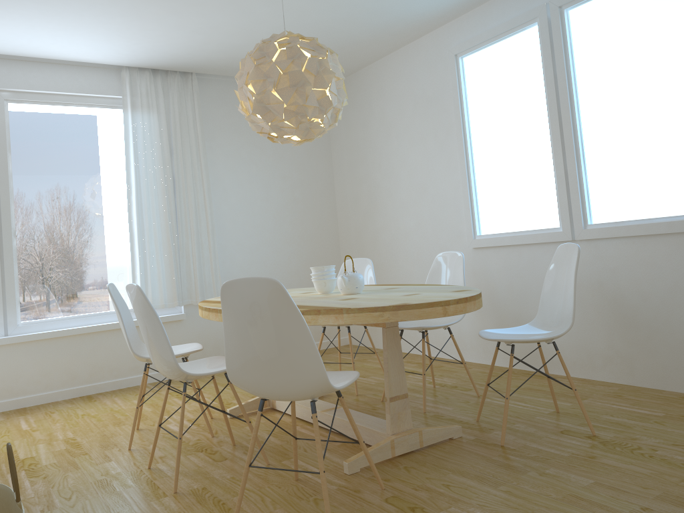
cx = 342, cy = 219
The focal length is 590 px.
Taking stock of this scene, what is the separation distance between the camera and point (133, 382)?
4.92 metres

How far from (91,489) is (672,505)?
234cm

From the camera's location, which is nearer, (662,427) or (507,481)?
(507,481)

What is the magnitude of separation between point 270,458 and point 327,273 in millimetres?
1040

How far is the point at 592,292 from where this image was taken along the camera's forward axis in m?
3.76

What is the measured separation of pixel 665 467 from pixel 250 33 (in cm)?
384

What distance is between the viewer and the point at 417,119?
5.08 metres

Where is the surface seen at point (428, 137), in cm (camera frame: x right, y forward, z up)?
(73, 498, 69)

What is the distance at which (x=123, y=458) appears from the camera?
3.04m

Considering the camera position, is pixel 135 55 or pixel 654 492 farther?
pixel 135 55

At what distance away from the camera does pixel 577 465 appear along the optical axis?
243 cm

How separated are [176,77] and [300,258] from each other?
2067mm

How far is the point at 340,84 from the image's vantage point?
3257mm

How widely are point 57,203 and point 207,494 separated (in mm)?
3214

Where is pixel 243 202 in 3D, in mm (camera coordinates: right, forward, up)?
(-938, 5631, 157)

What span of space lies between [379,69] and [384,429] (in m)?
3.59

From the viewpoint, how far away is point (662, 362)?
3408 mm

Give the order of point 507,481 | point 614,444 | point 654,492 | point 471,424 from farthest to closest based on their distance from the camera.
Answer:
point 471,424, point 614,444, point 507,481, point 654,492

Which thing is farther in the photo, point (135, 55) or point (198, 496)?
point (135, 55)

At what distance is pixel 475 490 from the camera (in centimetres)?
227

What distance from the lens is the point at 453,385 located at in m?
3.96

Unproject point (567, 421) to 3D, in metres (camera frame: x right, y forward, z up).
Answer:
(1.14, 3.00, -1.03)

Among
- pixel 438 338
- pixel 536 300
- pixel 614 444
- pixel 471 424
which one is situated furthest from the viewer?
pixel 438 338
